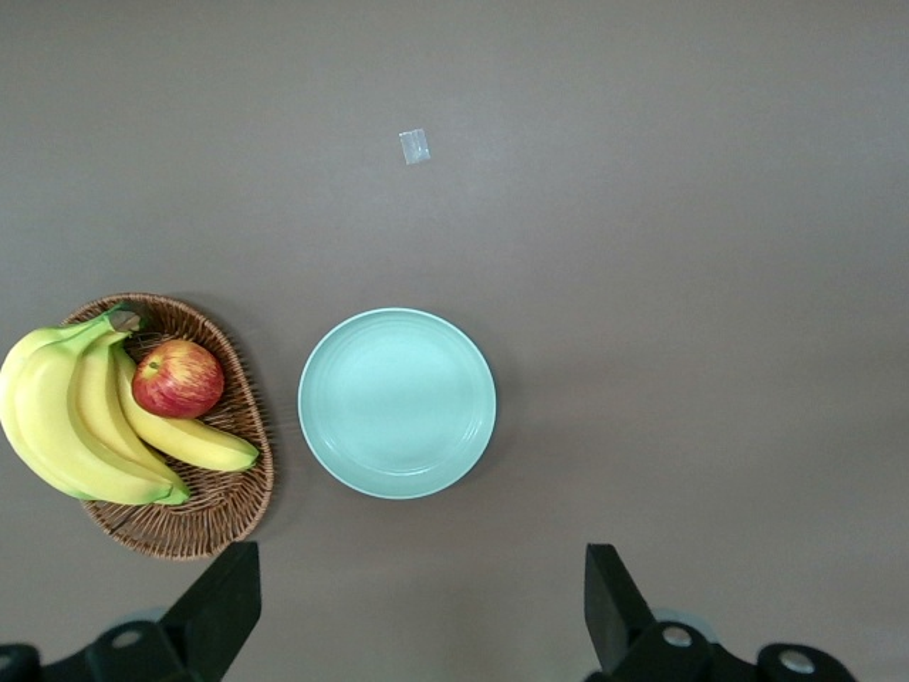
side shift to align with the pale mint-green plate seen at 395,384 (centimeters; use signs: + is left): +5.6
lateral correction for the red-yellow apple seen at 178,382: left
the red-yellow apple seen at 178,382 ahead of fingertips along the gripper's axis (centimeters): 33.1
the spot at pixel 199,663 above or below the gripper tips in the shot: below
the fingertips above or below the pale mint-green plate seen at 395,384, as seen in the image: below
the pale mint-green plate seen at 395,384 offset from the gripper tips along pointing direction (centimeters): 40.6
